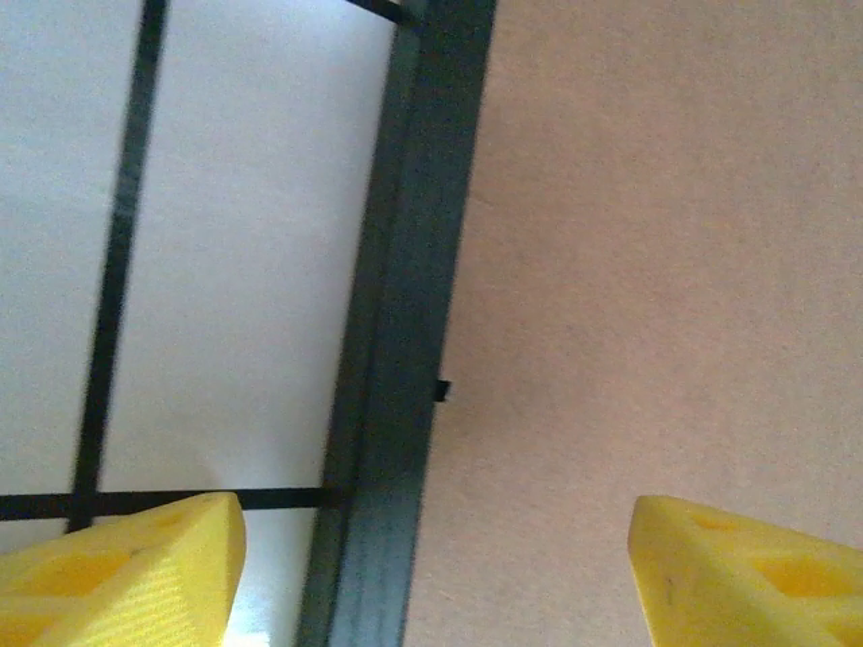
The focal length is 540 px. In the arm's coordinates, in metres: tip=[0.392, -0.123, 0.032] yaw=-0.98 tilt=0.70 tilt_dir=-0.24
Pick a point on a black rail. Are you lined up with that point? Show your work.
Black rail: pixel (403, 337)
Going straight down, the gripper lands at: (399, 497)
Gap right in the image ~ 0.000 m
Gap up in the image ~ 0.031 m
Image right, in the arm's axes = (cos(yaw), sin(yaw)) = (cos(-0.98), sin(-0.98)) = (0.557, -0.830)
Image up, in the arm's axes = (-sin(yaw), cos(yaw)) = (0.830, 0.557)
Move = gap right * image right + gap up * image up = 0.000 * (0.557, -0.830) + 0.031 * (0.830, 0.557) = (0.026, 0.017) m
Target = tip + move = (0.392, -0.123) + (0.026, 0.017) = (0.418, -0.106) m
Length of the move = sqrt(0.026**2 + 0.017**2) = 0.031 m
Lined up (within 0.02 m)? 0.031 >= 0.02, so no
